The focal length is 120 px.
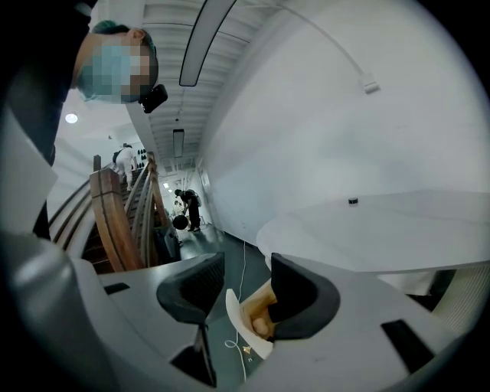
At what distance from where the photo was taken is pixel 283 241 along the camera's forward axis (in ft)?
1.245

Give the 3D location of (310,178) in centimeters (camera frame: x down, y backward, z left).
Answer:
(-12.5, -75.6, -44.8)

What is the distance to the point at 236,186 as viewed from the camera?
168.7 centimetres

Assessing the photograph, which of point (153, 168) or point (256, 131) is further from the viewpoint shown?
point (153, 168)

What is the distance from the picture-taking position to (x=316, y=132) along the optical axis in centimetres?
62.8

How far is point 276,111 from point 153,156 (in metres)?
2.740

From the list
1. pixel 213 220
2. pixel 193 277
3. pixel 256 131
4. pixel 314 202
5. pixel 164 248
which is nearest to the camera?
pixel 193 277

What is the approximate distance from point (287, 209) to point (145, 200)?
1864 mm

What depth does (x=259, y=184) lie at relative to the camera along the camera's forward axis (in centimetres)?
125.5

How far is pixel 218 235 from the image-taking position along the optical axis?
2.889 metres

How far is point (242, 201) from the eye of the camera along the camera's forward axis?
1.652 metres

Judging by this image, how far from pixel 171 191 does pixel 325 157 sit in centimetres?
473.0

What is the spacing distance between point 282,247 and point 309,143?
2.278 ft

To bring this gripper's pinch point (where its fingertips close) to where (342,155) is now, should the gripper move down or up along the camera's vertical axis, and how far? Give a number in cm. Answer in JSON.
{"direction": "up", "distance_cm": 29.4}

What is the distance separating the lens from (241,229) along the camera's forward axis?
198.3 cm

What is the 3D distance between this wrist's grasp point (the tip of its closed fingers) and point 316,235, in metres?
0.343

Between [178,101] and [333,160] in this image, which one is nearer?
[333,160]

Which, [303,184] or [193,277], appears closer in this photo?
[193,277]

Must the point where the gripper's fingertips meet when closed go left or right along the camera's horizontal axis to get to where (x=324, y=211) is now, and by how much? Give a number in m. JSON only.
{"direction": "right", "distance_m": 0.402}

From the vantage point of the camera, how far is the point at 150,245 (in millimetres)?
1145

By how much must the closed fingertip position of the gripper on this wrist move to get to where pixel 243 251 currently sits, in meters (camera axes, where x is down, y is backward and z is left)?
(0.849, -1.682, 0.046)

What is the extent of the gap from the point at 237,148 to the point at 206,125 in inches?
55.38

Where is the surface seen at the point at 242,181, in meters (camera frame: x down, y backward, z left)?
(-0.194, -1.523, 0.053)

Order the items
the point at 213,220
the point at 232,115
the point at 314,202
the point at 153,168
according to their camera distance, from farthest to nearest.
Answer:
1. the point at 213,220
2. the point at 153,168
3. the point at 232,115
4. the point at 314,202

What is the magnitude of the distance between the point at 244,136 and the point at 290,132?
619 mm

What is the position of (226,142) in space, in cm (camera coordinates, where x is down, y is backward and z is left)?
(-82.7, -164.7, 31.7)

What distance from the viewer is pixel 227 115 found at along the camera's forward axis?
4.687ft
